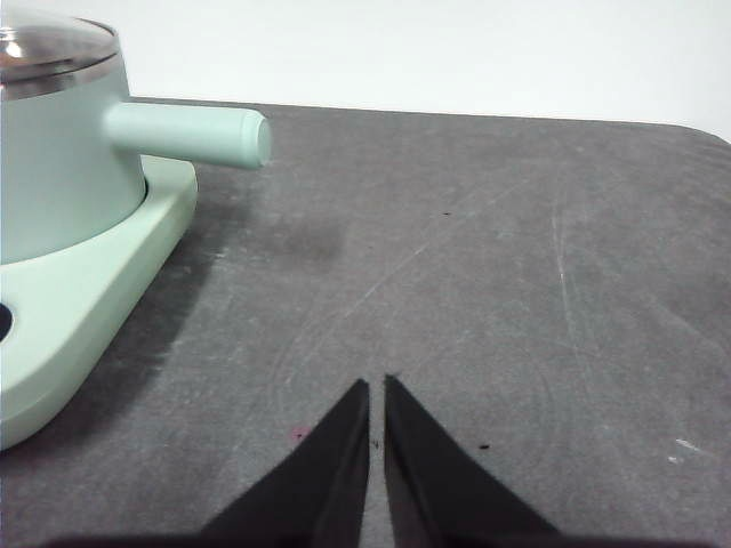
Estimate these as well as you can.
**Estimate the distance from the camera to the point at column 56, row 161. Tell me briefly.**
Looks like 25.5 centimeters.

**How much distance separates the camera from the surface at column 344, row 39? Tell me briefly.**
The depth is 64.3 centimeters.

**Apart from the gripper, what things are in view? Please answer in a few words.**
A pale green lidded pot, its base and a grey tabletop

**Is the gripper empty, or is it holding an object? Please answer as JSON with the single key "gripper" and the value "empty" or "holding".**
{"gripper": "empty"}

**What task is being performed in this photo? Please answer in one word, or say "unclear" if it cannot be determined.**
Unclear

